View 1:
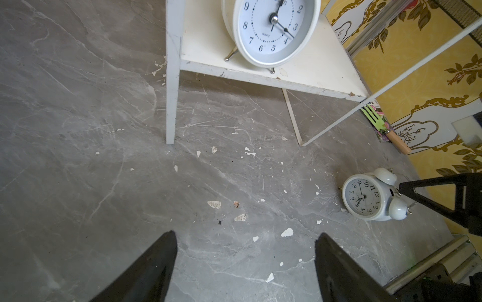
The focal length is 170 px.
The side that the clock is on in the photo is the right.
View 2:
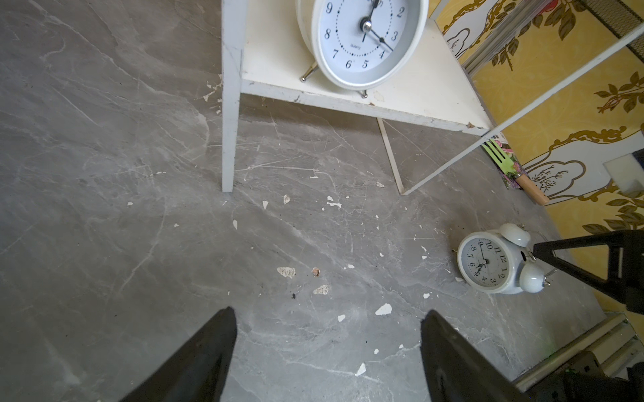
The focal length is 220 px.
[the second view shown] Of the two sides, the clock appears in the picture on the right.
